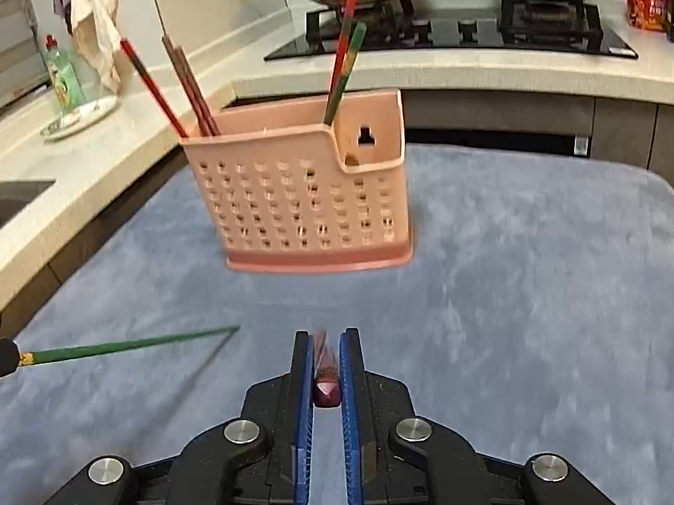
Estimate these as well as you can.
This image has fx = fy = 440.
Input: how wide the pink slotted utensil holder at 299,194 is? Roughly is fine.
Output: Roughly 0.18 m.
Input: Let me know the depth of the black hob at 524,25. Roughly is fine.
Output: Roughly 0.79 m.
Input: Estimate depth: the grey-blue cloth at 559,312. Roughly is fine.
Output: Roughly 0.32 m.
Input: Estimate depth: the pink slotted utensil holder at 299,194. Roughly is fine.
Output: Roughly 0.36 m.
